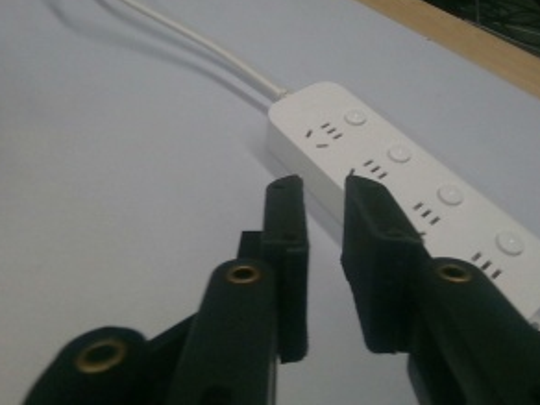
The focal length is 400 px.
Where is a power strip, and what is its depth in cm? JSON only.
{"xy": [331, 141], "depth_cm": 26.7}
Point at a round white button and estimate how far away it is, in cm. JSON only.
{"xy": [354, 117], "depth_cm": 27.9}
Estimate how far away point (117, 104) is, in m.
0.327
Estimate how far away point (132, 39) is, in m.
0.386
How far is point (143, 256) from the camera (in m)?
0.244
